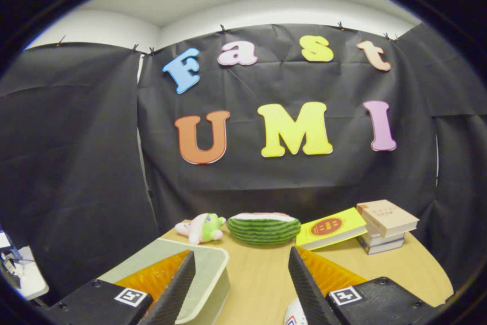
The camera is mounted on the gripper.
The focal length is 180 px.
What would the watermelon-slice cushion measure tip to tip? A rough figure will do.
From one end to the other, the watermelon-slice cushion is roughly 28 cm.
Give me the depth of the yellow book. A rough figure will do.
The picture puts the yellow book at a depth of 59 cm.
